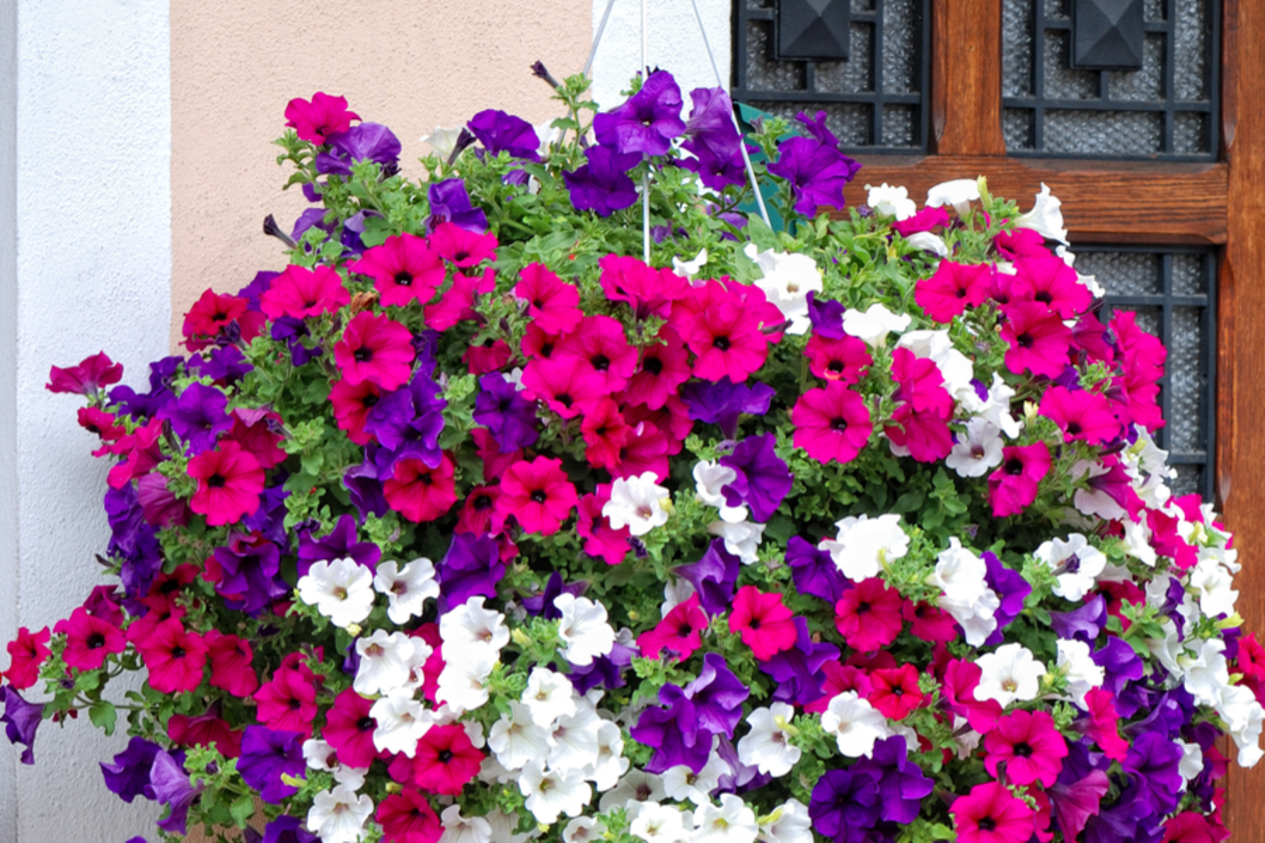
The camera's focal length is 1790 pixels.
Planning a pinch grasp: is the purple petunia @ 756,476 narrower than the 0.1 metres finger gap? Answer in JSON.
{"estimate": true}
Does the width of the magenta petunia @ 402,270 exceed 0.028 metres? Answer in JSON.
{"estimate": true}
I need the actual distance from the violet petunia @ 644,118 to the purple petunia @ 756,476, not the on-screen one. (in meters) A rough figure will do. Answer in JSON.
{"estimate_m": 0.3}
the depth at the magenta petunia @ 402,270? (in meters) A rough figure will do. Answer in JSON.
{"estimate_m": 1.2}
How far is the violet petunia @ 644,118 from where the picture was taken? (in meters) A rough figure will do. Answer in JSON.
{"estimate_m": 1.3}
